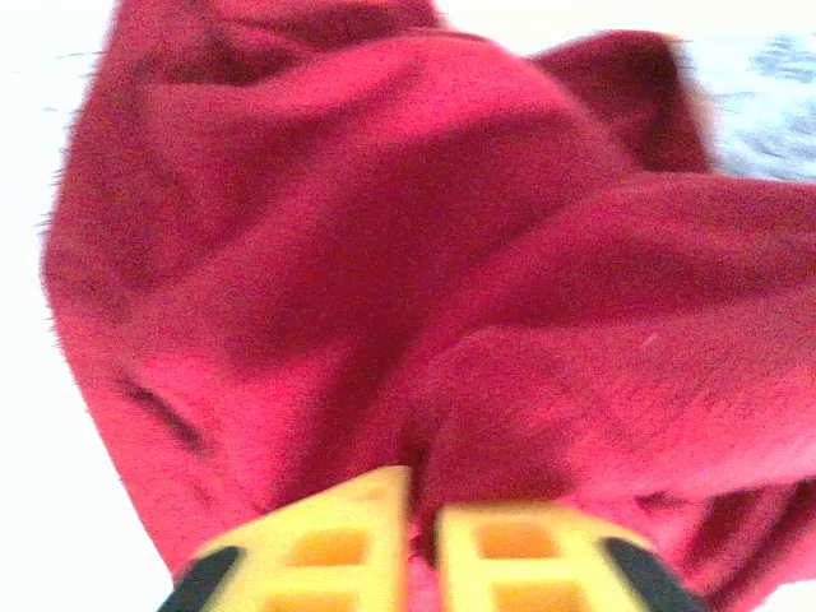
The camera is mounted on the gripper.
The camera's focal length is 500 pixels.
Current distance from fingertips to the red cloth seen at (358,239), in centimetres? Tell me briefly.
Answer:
My estimate: 7.9 cm.
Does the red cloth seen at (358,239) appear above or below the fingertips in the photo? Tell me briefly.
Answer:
In the photo, the red cloth seen at (358,239) is above the fingertips.
